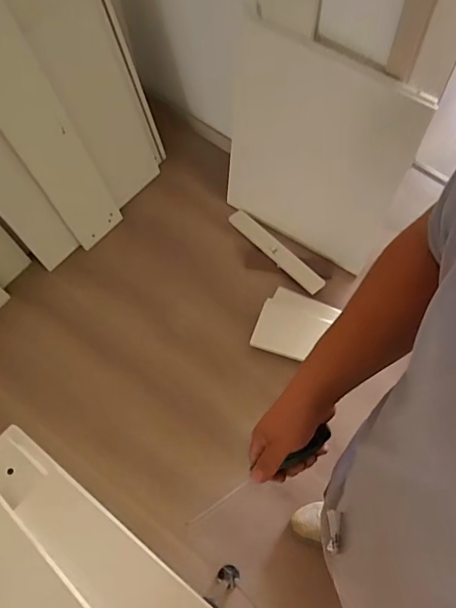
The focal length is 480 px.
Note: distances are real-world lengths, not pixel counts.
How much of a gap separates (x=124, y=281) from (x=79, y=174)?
1.542 feet

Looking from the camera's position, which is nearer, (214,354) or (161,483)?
(161,483)

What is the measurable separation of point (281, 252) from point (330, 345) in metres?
1.355

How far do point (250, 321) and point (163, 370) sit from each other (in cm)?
38.2

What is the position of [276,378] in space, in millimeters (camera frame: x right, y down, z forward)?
(162, 254, 1557)

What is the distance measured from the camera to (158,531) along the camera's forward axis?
4.568 feet

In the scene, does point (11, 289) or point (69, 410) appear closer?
point (69, 410)

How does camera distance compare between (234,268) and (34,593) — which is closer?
(34,593)

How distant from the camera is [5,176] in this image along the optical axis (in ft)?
5.733

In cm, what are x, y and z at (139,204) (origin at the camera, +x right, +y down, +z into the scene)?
(-36.5, -40.1, 210.4)

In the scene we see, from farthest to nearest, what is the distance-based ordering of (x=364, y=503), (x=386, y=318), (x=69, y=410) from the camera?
1. (x=69, y=410)
2. (x=386, y=318)
3. (x=364, y=503)

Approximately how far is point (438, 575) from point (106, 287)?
5.075 ft

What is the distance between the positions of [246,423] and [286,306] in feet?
1.480

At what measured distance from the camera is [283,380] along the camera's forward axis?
1.552m

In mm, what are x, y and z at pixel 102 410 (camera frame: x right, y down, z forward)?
(-411, 360, 1567)

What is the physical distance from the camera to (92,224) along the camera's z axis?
2023 mm

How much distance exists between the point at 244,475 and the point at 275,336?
1.565ft

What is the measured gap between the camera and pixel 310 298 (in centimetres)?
175.5

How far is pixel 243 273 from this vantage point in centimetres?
186.8

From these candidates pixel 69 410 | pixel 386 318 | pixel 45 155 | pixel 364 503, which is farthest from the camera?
pixel 45 155

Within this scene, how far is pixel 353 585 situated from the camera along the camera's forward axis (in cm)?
41.1

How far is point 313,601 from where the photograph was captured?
1.255 meters

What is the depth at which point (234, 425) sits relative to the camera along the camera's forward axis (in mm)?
1529
